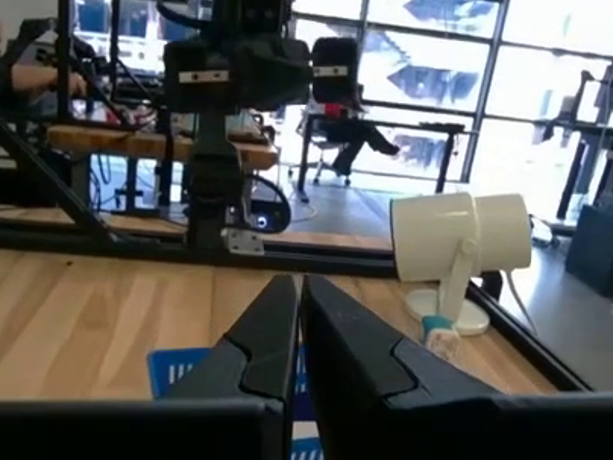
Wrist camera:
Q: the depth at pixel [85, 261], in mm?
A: 637 mm
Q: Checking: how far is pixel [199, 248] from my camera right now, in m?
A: 0.683 m
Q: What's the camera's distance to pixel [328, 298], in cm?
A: 9.2 cm
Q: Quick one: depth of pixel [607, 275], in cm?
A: 318.3 cm
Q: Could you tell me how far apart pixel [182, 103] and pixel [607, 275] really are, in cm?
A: 339.4 cm
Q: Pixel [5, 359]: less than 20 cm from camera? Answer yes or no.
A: no
